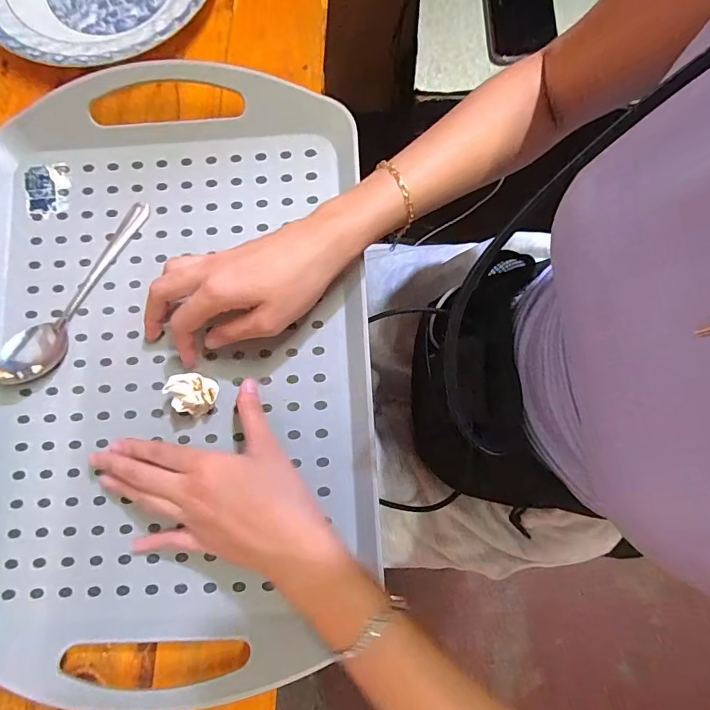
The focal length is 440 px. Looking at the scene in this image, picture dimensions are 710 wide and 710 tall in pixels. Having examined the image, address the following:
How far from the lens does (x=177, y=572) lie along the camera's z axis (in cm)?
30.6

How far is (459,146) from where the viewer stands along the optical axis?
326 millimetres

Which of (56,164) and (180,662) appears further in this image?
(56,164)

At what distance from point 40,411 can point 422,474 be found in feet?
1.196

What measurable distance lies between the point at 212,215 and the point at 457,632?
1098 mm

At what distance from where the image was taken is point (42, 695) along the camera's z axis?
0.258m

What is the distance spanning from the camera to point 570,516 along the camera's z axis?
0.420 meters

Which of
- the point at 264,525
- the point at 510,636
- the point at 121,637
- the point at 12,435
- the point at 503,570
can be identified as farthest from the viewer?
the point at 510,636

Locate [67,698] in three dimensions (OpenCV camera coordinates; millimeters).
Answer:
(-178, 212, 254)

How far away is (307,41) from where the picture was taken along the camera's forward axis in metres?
0.407

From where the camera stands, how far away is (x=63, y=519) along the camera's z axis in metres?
0.311

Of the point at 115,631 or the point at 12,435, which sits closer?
the point at 115,631

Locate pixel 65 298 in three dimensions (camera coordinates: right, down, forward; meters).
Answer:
(-0.234, -0.045, 0.348)

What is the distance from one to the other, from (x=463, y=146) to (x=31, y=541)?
422mm

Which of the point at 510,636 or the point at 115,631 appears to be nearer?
the point at 115,631

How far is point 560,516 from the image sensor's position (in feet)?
1.379

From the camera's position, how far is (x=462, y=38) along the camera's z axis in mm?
578

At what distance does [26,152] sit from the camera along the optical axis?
363mm

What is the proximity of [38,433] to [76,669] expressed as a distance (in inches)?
6.73

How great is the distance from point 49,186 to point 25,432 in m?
0.205

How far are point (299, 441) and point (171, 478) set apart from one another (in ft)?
0.303

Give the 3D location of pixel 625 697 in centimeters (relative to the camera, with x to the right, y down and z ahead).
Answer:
(58.3, 74.7, 96.2)

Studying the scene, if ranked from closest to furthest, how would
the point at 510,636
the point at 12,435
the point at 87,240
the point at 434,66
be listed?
the point at 12,435 → the point at 87,240 → the point at 434,66 → the point at 510,636
